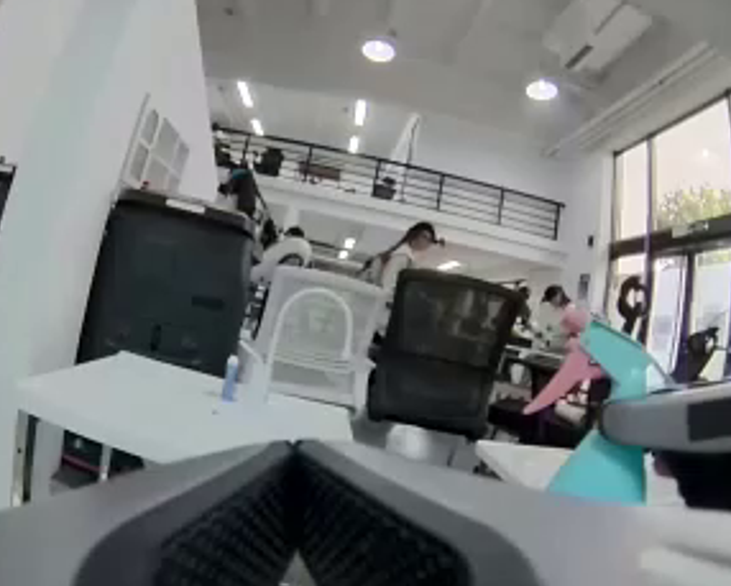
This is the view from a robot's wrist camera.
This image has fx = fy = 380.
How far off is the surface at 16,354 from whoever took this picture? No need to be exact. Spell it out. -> Eighty centimetres.
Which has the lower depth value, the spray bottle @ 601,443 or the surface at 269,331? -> The spray bottle @ 601,443.
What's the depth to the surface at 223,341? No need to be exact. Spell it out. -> One hundred twenty-seven centimetres.
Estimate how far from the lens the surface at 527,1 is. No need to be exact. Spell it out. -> Four hundred twenty-one centimetres.
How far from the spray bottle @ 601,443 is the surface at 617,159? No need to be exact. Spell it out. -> Seven hundred twenty centimetres.
